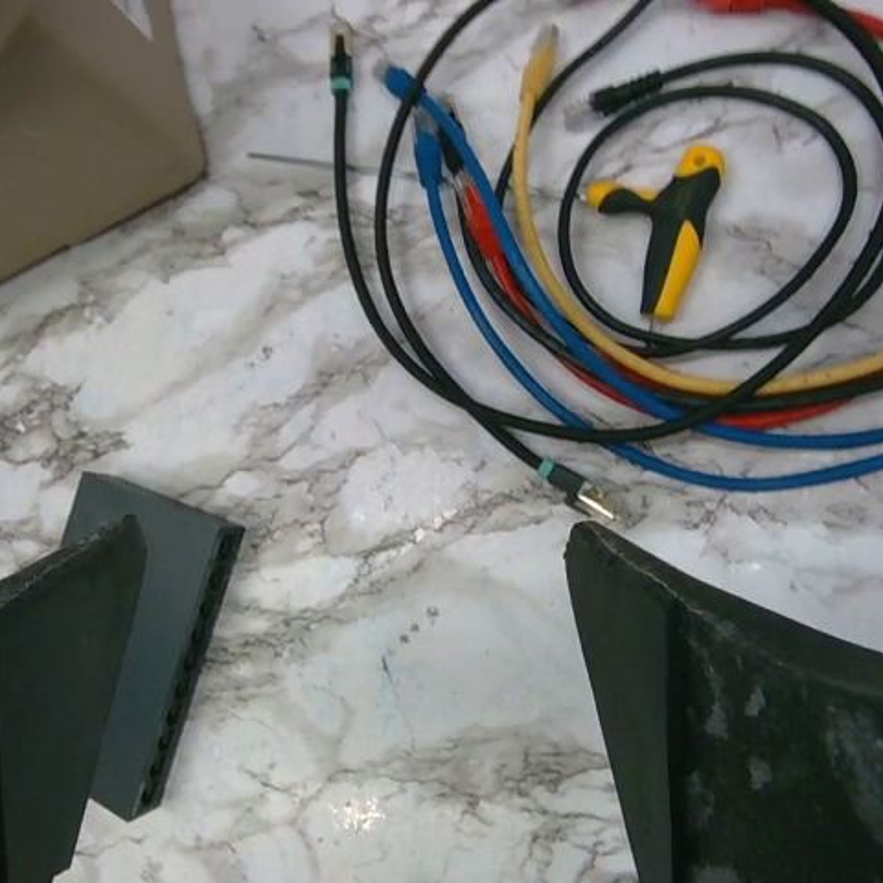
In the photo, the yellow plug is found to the right of the gripper.
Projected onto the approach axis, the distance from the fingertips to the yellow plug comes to 28.0 cm.
